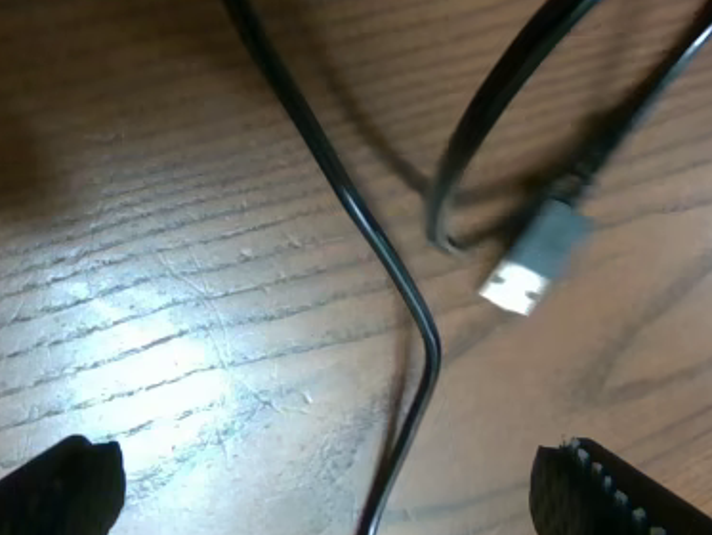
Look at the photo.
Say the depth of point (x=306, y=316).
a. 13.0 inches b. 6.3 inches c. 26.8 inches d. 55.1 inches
b
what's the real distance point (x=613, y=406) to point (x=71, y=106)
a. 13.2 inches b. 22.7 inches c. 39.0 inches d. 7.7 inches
d
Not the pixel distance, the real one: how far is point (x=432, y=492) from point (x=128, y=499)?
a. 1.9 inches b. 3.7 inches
b
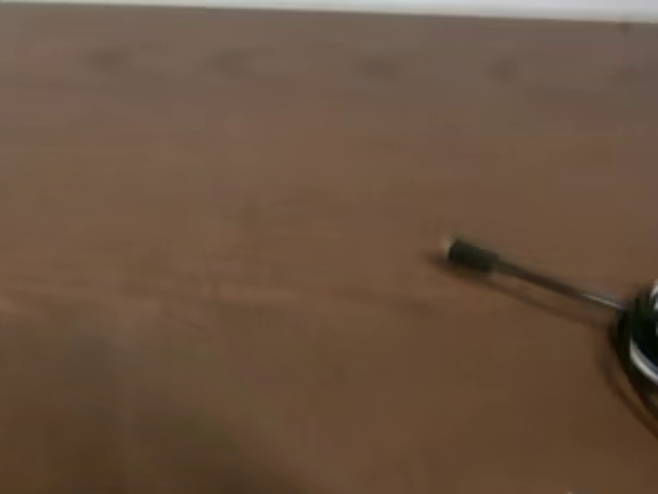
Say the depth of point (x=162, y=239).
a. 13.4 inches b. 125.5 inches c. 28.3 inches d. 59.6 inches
a
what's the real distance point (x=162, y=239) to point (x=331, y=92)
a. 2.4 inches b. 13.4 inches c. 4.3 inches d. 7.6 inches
d
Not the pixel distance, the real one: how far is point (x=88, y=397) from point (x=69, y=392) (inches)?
0.3 inches
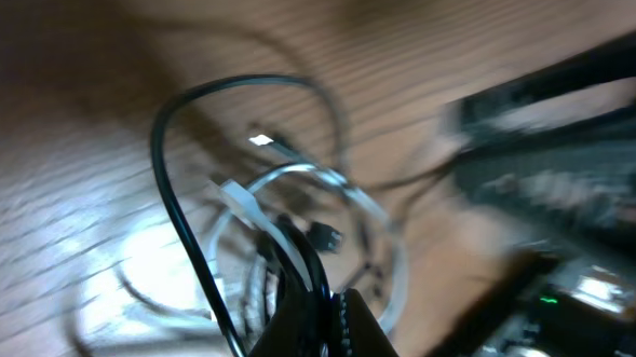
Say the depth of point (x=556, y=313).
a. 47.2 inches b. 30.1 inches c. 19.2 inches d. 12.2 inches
d
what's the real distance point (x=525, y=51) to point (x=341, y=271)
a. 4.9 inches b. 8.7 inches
b
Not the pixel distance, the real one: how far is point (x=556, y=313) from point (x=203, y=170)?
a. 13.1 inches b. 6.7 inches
a
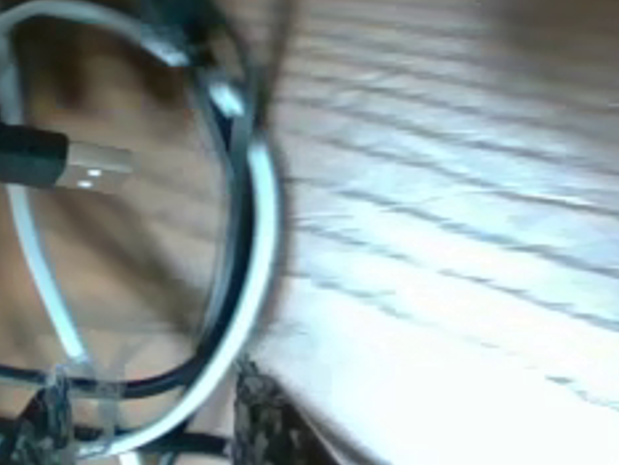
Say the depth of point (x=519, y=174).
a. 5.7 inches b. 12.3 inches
a
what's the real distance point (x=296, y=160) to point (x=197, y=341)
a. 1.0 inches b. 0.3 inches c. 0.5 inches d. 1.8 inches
d
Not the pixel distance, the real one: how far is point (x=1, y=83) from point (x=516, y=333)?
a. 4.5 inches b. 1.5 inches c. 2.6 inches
a
